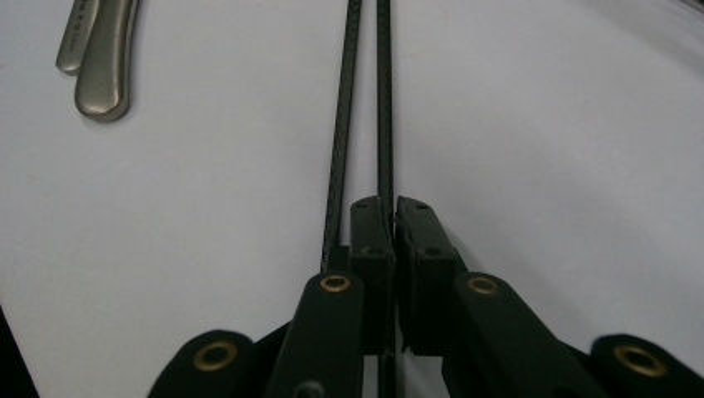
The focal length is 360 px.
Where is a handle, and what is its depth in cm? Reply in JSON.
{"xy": [103, 73], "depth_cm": 13.6}
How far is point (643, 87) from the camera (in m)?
0.125
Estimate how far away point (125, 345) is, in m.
0.101
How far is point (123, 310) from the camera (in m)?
0.105
